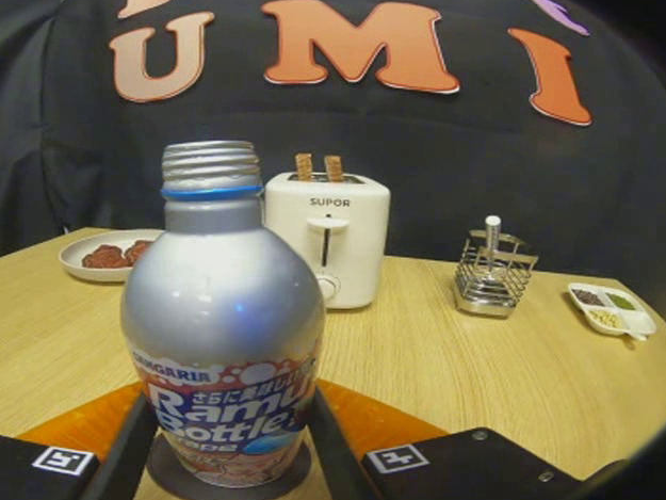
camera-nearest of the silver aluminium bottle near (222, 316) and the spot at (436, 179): silver aluminium bottle near (222, 316)
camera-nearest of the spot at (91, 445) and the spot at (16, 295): spot at (91, 445)
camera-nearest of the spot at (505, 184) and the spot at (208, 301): spot at (208, 301)
